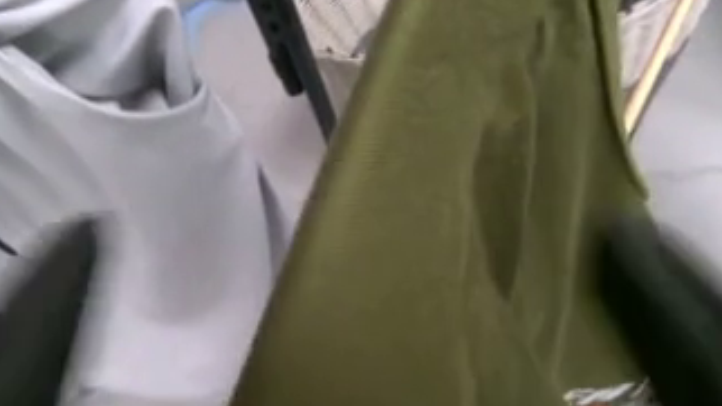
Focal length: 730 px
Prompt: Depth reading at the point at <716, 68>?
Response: about 130 cm

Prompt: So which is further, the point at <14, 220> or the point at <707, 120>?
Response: the point at <707, 120>

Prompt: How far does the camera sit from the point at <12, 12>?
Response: about 29 cm

